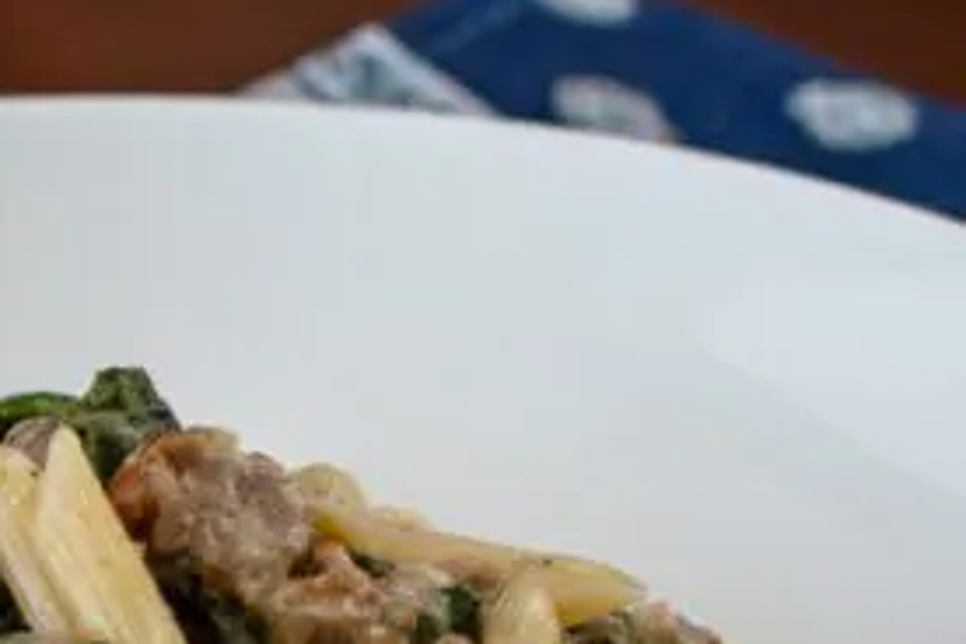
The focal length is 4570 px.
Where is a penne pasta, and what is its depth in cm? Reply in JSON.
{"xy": [127, 621], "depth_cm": 55.9}
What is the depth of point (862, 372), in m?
0.69
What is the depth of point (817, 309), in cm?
70.1
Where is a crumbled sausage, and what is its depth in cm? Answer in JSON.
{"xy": [215, 512], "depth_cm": 57.3}
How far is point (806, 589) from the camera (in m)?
0.68
